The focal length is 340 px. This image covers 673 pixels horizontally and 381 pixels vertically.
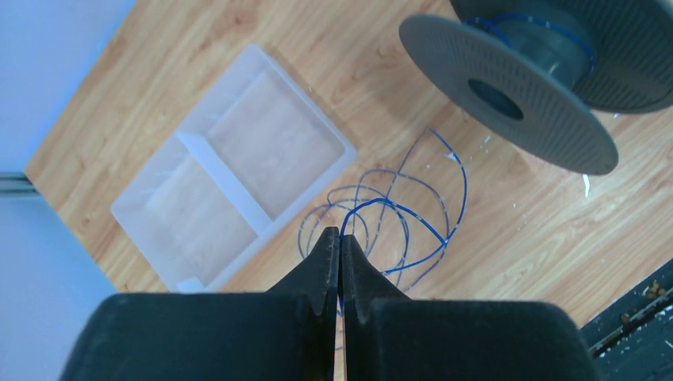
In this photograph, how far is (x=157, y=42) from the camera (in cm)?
48.6

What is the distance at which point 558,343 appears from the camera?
32 millimetres

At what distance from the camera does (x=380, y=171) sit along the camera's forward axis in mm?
412

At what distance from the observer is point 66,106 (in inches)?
21.06

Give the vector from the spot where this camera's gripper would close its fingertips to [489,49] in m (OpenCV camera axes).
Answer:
(0.089, -0.105, 0.056)

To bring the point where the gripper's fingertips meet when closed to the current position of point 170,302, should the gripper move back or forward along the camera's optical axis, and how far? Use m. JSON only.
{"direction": "back", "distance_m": 0.115}

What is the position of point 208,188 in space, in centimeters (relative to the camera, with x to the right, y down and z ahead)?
(-18.5, -0.8, 47.2)

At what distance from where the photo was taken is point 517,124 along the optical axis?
0.927 ft

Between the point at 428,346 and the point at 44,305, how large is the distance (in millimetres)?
629

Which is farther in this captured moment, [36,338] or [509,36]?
[36,338]

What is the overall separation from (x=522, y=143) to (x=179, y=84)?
44.1 cm

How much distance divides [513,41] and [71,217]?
64.8cm

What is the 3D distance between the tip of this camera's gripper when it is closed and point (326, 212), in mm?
283

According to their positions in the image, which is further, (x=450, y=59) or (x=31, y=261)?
(x=31, y=261)

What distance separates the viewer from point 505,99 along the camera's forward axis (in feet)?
0.93

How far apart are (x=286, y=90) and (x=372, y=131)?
0.406ft

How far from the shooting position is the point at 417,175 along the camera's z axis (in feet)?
1.32

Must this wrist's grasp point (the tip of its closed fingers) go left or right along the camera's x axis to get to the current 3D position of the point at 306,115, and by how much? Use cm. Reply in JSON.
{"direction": "left", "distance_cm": 4.4}

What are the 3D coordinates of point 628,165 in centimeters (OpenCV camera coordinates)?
(29.2, -2.9, 34.6)

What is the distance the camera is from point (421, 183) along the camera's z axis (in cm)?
40.0

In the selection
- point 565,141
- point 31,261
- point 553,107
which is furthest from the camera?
point 31,261

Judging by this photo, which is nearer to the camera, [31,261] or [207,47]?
[207,47]

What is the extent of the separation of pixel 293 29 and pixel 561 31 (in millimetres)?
308

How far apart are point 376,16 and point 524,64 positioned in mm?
264

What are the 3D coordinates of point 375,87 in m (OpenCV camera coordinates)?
(0.040, -0.127, 0.410)

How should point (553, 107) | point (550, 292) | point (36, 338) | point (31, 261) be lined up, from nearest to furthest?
point (553, 107) < point (550, 292) < point (36, 338) < point (31, 261)

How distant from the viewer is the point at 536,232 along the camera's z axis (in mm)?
371
